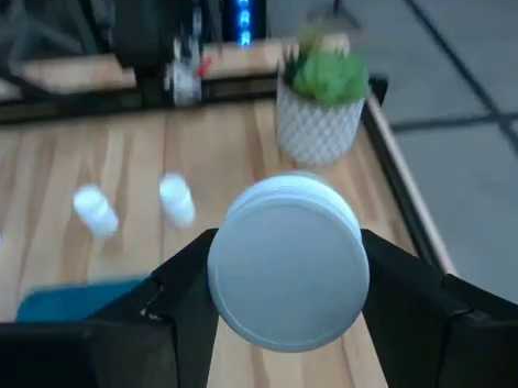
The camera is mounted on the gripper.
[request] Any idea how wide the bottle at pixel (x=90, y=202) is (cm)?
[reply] Approximately 4.1 centimetres.
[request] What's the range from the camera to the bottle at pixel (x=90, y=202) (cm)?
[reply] It's about 46.9 centimetres away.
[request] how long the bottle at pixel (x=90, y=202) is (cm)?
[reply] My estimate is 8.1 centimetres.
